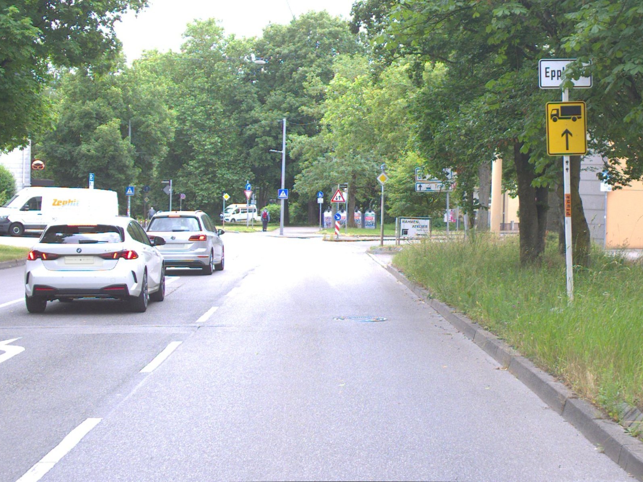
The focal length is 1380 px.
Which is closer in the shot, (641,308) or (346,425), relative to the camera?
(346,425)

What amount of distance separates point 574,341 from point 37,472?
203 inches

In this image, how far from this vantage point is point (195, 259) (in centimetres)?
3297

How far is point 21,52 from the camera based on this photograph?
36.6 metres

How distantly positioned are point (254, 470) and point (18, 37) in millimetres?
29621

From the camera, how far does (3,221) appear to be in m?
68.8

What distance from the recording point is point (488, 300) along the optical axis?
63.5 ft

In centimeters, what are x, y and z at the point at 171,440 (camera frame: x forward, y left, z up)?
(946, 103, -136)

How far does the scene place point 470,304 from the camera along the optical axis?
1970 cm

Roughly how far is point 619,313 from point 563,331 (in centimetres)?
52

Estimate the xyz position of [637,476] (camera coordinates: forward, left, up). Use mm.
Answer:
(8075, -1861, -1377)

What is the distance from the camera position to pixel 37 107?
41.7 meters

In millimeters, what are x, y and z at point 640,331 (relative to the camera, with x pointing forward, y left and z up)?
(10418, -2419, -684)

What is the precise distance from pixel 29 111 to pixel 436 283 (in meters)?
19.3

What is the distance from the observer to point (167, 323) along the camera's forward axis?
740 inches

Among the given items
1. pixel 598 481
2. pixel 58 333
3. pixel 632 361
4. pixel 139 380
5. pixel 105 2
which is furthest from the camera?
pixel 105 2

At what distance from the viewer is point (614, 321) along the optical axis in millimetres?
11423

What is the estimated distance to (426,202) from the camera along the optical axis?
56.4m

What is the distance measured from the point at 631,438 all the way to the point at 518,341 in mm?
5892

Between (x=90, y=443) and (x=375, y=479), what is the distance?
2213 millimetres

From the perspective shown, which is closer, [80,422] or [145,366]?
[80,422]

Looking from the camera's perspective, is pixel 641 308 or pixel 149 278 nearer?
pixel 641 308

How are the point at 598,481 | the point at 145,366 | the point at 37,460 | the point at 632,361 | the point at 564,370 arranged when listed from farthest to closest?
the point at 145,366 > the point at 564,370 > the point at 632,361 > the point at 37,460 > the point at 598,481
